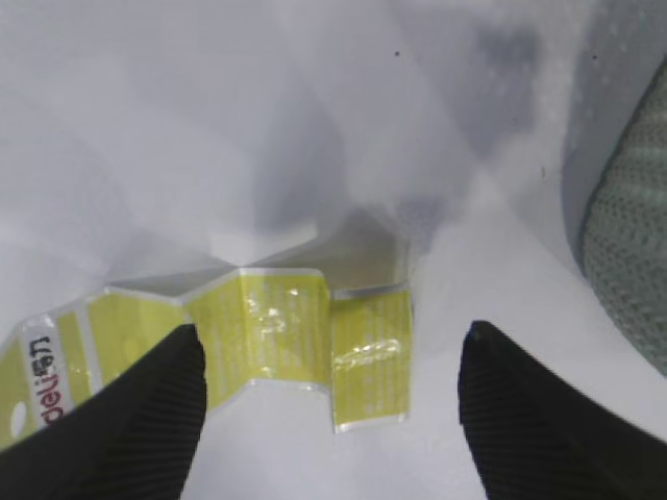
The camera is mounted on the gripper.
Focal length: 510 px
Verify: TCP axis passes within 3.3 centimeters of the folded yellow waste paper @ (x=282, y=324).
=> Yes.
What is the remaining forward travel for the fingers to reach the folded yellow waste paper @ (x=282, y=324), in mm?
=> Approximately 26 millimeters.
